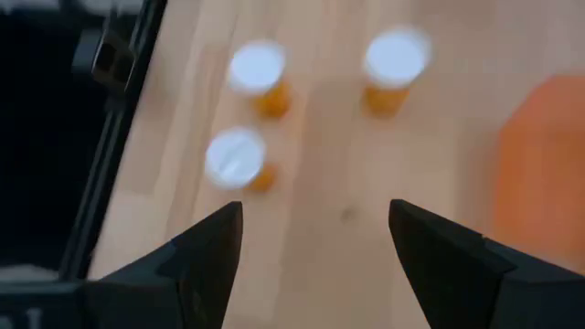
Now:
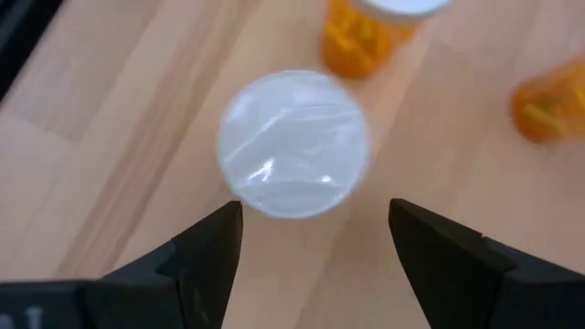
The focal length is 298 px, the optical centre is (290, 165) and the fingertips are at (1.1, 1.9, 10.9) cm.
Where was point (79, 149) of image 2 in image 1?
[151, 202]
